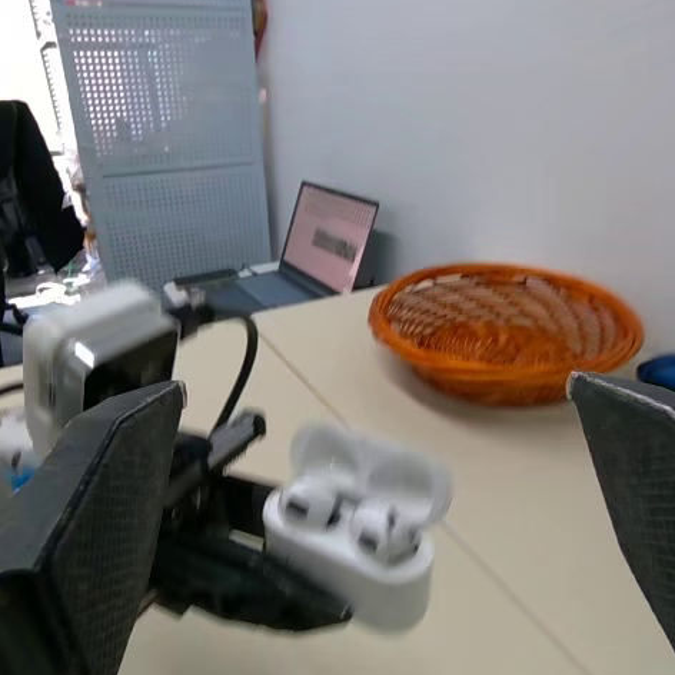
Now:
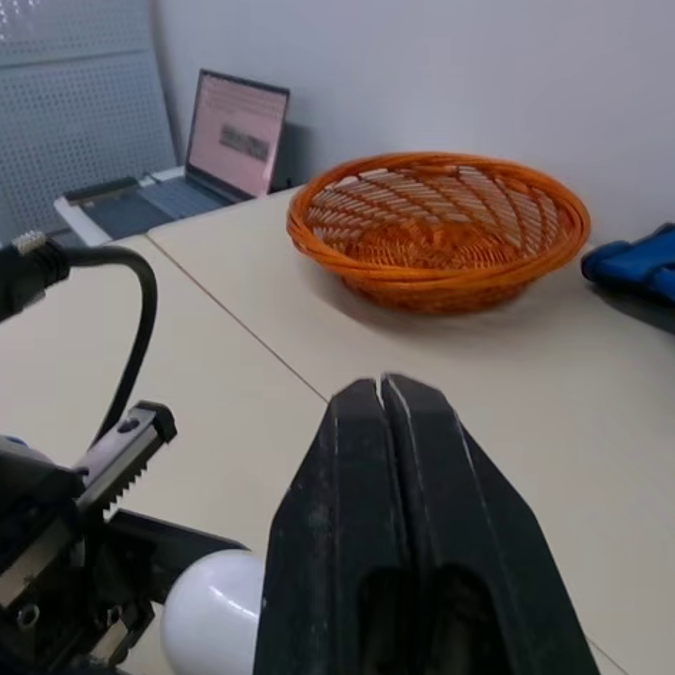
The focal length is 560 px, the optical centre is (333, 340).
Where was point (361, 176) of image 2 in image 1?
[437, 280]
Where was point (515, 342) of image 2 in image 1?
[568, 437]
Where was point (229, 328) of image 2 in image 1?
[311, 402]
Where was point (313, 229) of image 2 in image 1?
[391, 324]
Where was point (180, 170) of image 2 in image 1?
[275, 265]
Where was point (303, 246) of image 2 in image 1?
[381, 338]
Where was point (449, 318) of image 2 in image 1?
[508, 410]
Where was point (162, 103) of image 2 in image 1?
[265, 207]
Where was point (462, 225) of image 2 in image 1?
[527, 329]
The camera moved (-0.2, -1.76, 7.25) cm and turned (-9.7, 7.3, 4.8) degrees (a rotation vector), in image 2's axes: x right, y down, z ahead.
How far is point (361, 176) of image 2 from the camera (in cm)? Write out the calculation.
Same point in image 1: (437, 280)
Lens distortion: small
Corrected for the turn = (437, 280) rotated by (9.7, -7.3, -4.8) degrees = (357, 177)
Shift in x = 357 - 361 = -4 px, too small to triangulate
Depth by eye ≈ 64.7 cm
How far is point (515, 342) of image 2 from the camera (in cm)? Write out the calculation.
Same point in image 1: (568, 437)
Lens distortion: small
Corrected for the turn = (568, 437) rotated by (9.7, -7.3, -4.8) degrees = (489, 323)
Shift in x = 489 - 515 = -26 px
Pixels from centre = 489 - 333 = 156 px
Depth = (focal length * move right - pixels from centre * move ahead) / shift = (560 * (-0.2) - 156 * 7.25) / (-26) = (-112 - 1131) / (-26) = -1243 / (-26) = 47.8 cm
